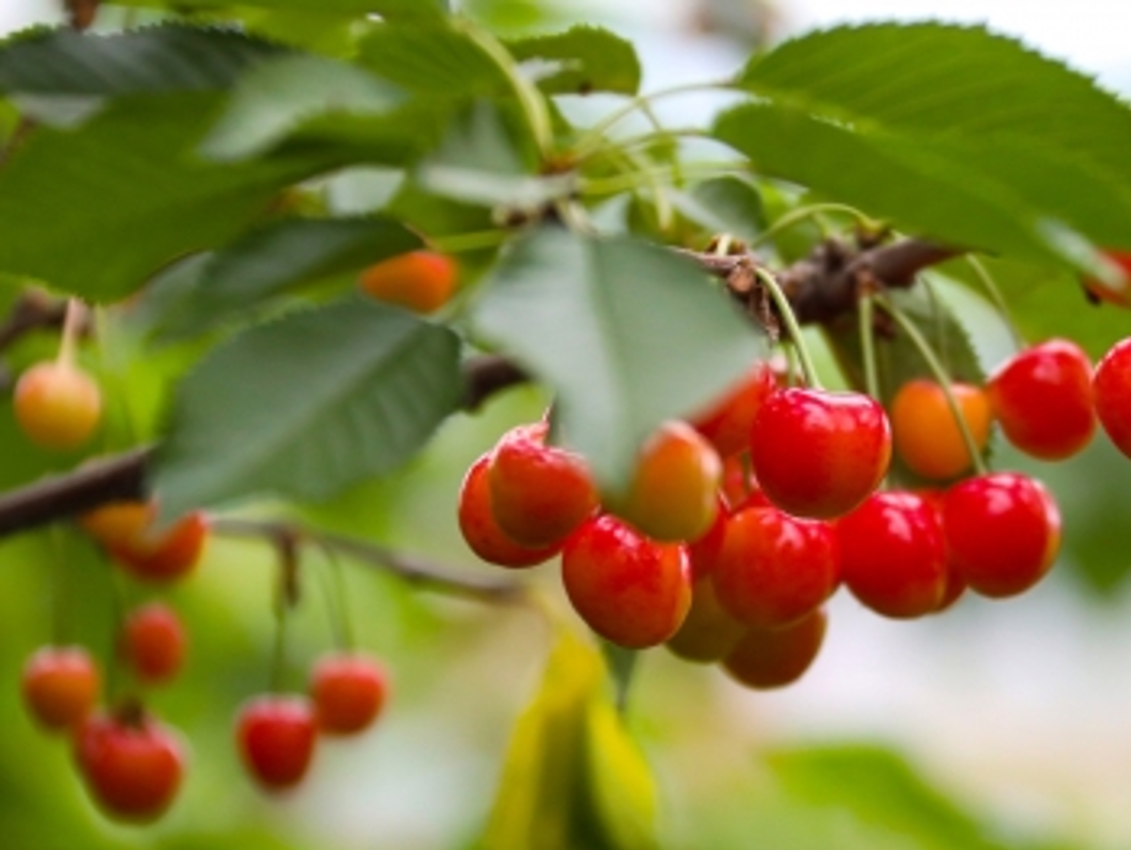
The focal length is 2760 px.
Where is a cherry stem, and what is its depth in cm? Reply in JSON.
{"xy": [938, 379], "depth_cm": 45.4}
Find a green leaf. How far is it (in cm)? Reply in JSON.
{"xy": [996, 124], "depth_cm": 36.4}
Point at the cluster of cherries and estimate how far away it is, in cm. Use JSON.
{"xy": [828, 502], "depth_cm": 37.5}
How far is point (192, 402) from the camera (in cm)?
33.9
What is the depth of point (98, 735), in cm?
59.9
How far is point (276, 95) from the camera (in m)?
0.338
